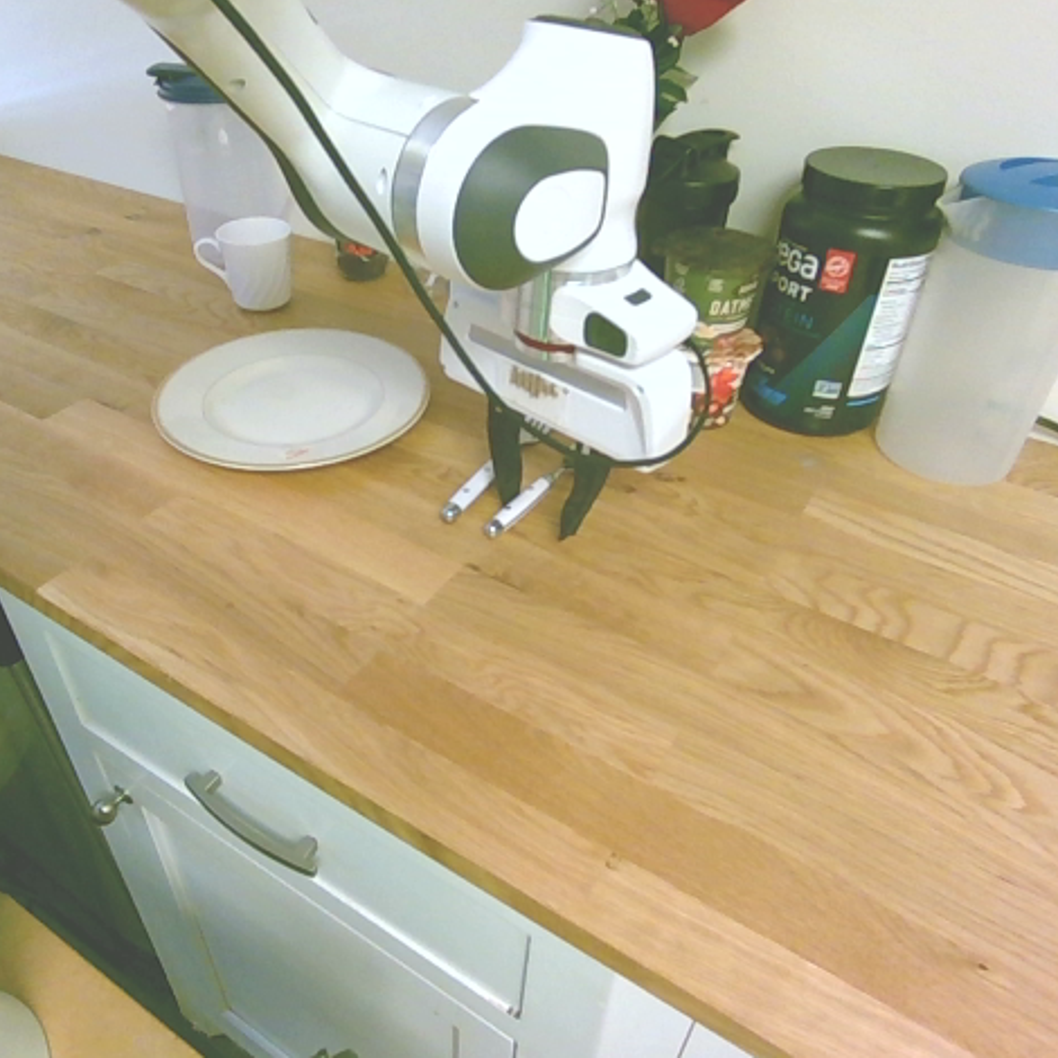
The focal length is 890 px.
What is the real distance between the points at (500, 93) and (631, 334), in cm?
15.4
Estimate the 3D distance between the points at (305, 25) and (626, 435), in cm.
30.0
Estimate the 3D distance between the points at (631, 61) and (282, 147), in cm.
19.2
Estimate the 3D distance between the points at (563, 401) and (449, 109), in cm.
21.4
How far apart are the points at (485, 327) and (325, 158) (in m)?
0.181
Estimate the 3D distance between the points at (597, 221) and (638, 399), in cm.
11.7
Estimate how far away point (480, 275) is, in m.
0.463
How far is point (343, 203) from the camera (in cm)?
49.7
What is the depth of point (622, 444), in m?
0.583
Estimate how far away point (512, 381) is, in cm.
63.2
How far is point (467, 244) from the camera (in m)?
0.447
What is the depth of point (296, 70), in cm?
45.4
